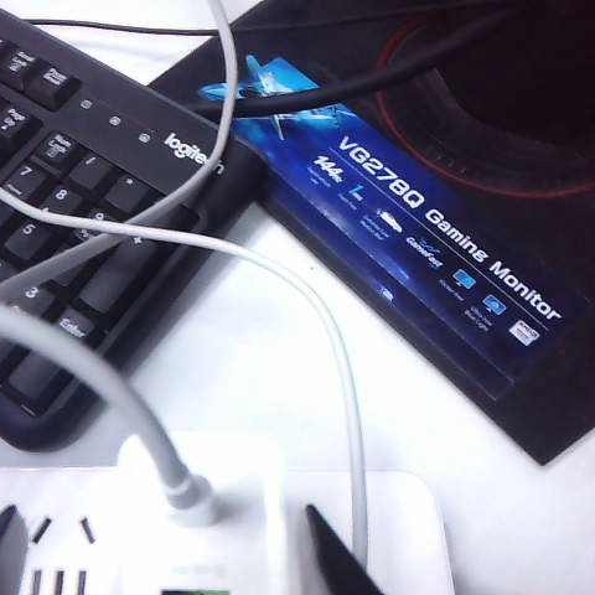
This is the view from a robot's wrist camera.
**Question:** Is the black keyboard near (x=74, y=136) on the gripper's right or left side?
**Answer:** Left

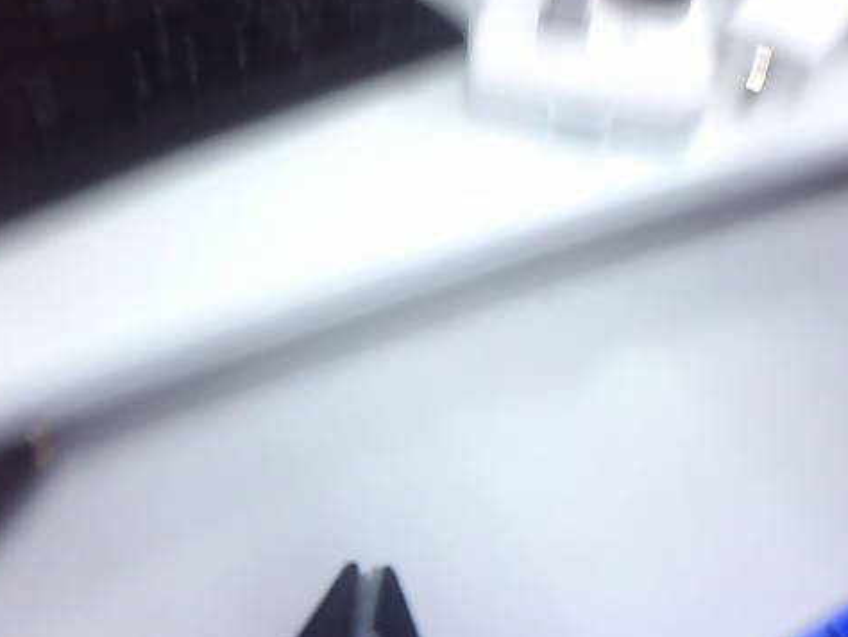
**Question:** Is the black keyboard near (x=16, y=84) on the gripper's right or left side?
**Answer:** Left

